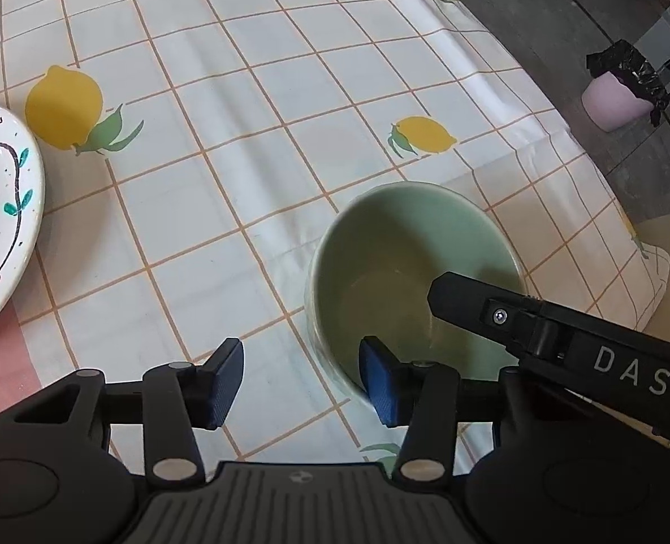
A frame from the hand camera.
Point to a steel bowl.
no steel bowl in this image
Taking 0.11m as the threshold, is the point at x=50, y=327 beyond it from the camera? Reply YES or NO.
YES
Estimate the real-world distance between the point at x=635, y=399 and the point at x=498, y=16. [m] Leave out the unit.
1.361
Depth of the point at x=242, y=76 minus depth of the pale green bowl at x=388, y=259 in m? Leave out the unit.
0.038
